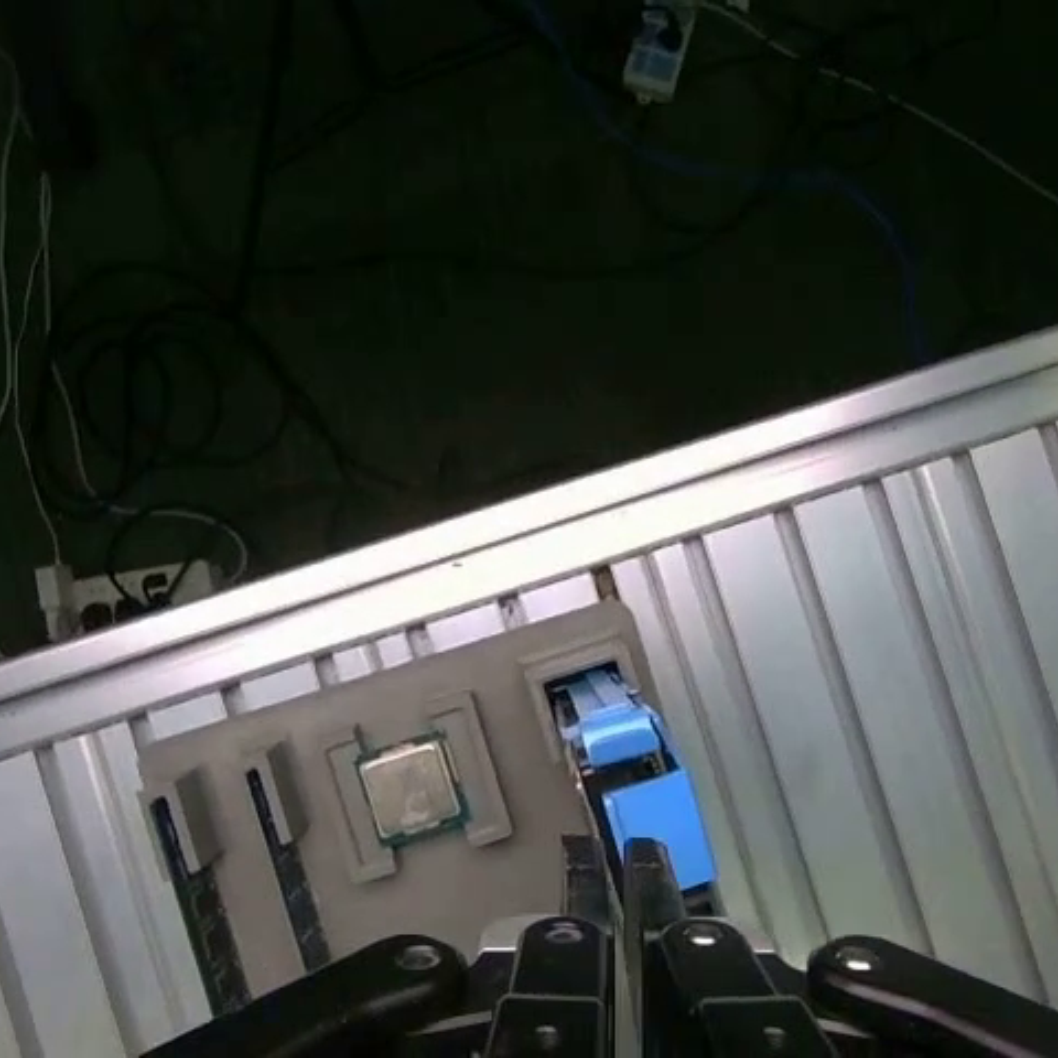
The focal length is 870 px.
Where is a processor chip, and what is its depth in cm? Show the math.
Location: (408, 781)
Endpoints: (398, 746), (424, 833)
Span in pixels = sqrt((424 - 398)**2 + (833 - 746)**2) = 91 px
True span ~ 3.5 cm
Distance = focal length * true span / span in pixels = 870 * 3.5 / 91 = 33.5 cm
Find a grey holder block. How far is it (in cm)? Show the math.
Location: (452, 715)
Endpoints: (447, 698), (493, 840)
Span in pixels = sqrt((493 - 447)**2 + (840 - 698)**2) = 149 px
True span ~ 5.8 cm
Distance = focal length * true span / span in pixels = 870 * 5.8 / 149 = 33.9 cm
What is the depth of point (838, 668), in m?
0.36
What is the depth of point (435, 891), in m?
0.35
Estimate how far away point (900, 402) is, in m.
0.36
